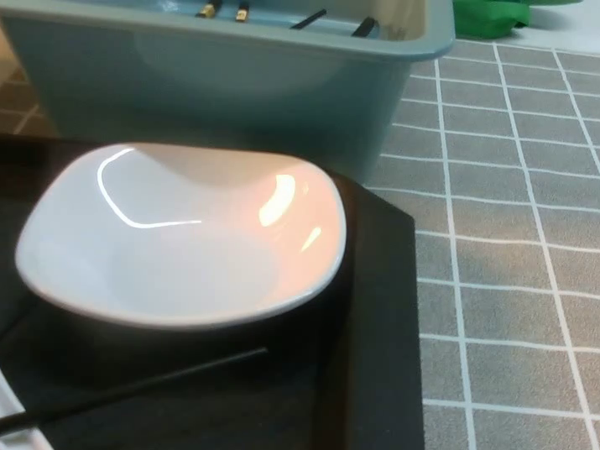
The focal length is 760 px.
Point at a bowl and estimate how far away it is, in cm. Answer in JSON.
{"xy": [182, 238], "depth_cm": 36.0}
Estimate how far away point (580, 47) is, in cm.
65.4
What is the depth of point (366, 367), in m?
0.279
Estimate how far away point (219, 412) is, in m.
0.291
